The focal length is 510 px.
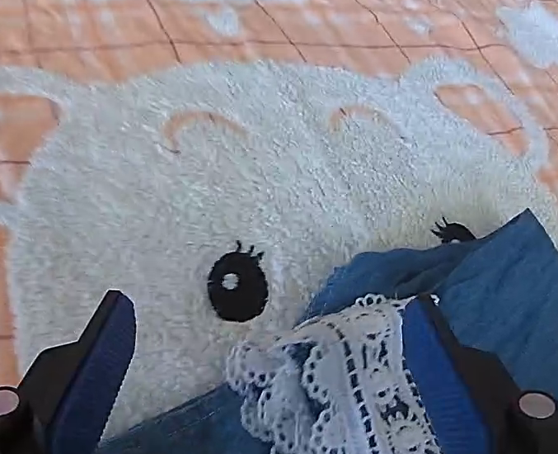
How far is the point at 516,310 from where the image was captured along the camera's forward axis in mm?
206

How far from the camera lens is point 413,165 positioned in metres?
0.267

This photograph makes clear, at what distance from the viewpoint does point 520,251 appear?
0.725ft

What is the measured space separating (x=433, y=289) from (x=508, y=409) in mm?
126

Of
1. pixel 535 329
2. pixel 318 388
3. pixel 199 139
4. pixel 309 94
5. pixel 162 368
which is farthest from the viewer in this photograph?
pixel 309 94

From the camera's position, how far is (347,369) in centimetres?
15.6

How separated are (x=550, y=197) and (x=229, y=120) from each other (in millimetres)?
201

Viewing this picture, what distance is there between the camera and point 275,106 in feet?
0.865

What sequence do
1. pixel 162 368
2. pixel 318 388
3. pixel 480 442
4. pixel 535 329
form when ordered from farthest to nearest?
pixel 535 329 > pixel 162 368 > pixel 318 388 > pixel 480 442

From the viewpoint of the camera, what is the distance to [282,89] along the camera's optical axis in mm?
272

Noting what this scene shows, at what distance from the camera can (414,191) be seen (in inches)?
10.16

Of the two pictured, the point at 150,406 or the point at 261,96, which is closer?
the point at 150,406

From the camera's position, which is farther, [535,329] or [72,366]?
[535,329]

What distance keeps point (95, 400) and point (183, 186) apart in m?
0.143

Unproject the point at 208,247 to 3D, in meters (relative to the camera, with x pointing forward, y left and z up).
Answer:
(0.212, 0.029, -0.009)

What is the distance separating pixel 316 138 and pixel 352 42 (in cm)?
9.3

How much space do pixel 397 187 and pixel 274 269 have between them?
0.084 metres

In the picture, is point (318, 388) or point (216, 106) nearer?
point (318, 388)

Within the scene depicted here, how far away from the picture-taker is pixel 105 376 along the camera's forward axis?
0.098 m

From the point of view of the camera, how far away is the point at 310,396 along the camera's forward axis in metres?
0.153

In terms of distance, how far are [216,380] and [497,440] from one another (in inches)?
4.95

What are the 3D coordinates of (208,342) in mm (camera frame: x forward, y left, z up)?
(190, 27, -44)

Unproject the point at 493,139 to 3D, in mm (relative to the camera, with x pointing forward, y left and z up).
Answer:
(298, -136, 53)
